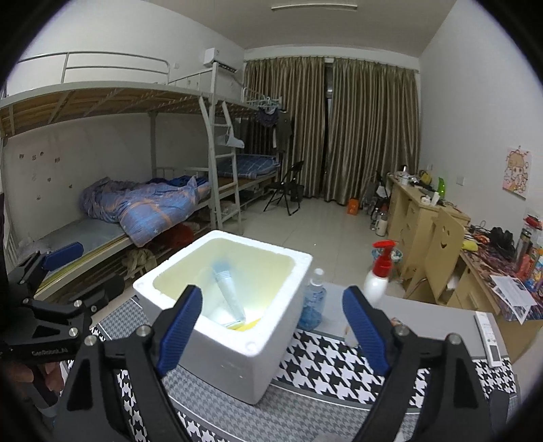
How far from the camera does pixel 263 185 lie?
11.025 feet

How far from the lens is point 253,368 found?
0.499 ft

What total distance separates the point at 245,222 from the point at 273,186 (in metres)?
0.908

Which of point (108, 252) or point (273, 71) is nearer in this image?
point (108, 252)

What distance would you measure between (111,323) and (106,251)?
1.057 meters

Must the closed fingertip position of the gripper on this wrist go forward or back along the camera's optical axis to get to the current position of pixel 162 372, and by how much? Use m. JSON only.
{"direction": "back", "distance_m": 0.071}

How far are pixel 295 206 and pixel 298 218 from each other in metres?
0.490

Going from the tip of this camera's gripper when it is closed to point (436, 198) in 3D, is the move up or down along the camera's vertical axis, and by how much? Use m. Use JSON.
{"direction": "up", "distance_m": 0.315}

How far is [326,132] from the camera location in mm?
3283

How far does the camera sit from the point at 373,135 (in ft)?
9.493

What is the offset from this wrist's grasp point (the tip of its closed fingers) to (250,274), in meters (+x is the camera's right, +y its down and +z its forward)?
(-0.034, 0.029, 0.189)

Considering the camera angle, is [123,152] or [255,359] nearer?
[255,359]

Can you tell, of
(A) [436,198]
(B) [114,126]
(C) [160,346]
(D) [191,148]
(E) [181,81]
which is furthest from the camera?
(D) [191,148]

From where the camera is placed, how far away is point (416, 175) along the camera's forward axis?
2264 millimetres

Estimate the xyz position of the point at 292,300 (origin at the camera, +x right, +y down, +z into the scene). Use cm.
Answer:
(2.1, 7.3, 21.3)

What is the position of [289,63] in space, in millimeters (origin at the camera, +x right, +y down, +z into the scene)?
(321, -3053, 2848)

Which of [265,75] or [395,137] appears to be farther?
[265,75]

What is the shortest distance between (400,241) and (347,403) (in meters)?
1.989

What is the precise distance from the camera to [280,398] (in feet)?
0.740

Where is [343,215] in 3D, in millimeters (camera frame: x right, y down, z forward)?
(1096, -256, 3038)

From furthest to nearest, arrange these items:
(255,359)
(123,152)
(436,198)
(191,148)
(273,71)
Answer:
(273,71) > (191,148) > (123,152) > (436,198) > (255,359)

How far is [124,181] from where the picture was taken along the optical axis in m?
1.828

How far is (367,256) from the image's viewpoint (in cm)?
199.5

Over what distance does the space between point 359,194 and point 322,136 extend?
1.188m

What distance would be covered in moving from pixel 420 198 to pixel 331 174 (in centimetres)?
213.7

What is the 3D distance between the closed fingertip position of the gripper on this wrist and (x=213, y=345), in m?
0.088

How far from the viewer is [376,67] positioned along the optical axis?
7.672 feet
